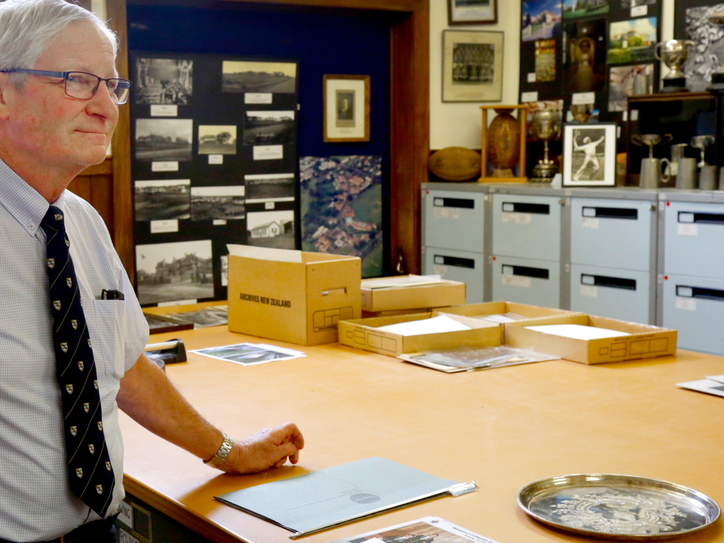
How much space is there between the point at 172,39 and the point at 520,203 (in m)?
1.90

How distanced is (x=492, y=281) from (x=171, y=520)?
3.62 metres

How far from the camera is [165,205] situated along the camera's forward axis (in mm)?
4862

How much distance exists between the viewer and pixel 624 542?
1446 millimetres

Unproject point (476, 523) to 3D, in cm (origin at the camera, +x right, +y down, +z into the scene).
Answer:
(17, 38, 151)

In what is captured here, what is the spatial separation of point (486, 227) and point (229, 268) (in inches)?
95.8

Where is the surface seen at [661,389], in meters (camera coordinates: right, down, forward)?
(0.68, 0.27, 2.34)

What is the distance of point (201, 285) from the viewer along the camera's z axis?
501 cm

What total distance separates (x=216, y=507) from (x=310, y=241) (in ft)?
12.6

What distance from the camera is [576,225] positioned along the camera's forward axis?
189 inches

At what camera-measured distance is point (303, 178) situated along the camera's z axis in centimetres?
533

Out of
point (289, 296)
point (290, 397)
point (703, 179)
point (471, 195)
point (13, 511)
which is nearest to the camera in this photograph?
point (13, 511)

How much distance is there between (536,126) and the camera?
542 cm

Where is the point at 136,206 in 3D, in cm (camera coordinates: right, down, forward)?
(-110, -32, 476)

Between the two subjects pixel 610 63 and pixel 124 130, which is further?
pixel 610 63

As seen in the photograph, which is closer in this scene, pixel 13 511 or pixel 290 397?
pixel 13 511

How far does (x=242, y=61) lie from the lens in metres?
5.05

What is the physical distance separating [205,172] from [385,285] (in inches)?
83.6

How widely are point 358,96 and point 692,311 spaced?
7.01 ft

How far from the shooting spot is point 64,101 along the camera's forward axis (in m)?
1.42

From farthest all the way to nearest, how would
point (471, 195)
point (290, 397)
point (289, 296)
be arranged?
point (471, 195) > point (289, 296) > point (290, 397)

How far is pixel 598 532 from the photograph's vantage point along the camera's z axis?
4.74 ft
